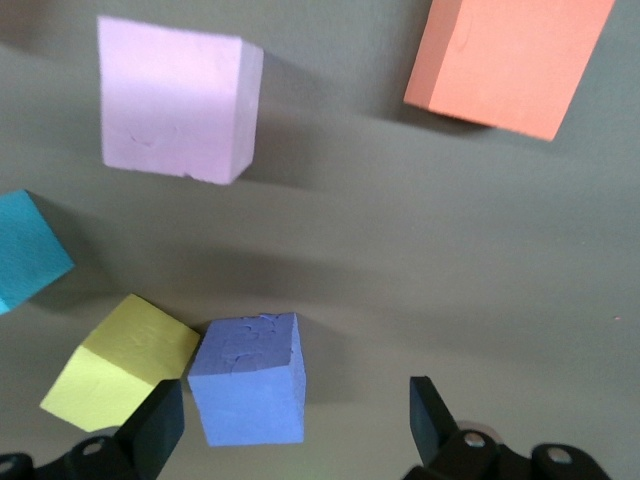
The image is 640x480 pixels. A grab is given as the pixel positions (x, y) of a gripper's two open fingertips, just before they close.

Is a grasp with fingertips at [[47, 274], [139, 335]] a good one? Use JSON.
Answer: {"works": false, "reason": "finger_hits_object"}

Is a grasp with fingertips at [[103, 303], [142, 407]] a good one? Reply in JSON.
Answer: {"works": true}

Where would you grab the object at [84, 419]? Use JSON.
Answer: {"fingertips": [[72, 336], [161, 387]]}

